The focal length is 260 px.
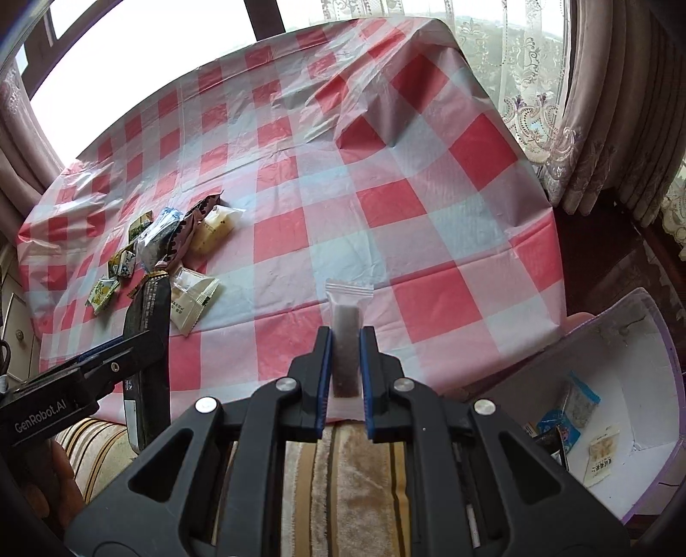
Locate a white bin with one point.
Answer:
(652,343)

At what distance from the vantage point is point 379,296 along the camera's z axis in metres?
0.197

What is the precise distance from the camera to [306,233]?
9.69 inches

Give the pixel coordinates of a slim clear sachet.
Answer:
(346, 339)

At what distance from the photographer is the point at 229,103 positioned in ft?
1.301

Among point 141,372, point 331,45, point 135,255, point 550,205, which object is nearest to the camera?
point 141,372

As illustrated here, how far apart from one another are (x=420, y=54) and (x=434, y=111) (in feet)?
0.240

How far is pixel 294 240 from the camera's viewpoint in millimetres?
244

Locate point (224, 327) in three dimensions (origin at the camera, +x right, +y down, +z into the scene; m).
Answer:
(-0.105, 0.052, 0.204)

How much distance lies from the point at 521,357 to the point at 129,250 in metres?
0.459

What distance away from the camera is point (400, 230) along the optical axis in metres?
0.229

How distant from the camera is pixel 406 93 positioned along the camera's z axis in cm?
24.4

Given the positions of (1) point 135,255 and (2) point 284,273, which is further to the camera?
(1) point 135,255

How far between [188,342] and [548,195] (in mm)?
1241

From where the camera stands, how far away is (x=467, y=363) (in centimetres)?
15.4

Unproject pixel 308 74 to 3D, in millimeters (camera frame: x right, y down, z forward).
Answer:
(-67, -334, 369)

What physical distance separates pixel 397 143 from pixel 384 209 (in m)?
0.095

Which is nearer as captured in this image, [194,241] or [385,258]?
[385,258]

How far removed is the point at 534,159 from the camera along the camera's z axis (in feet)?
2.819
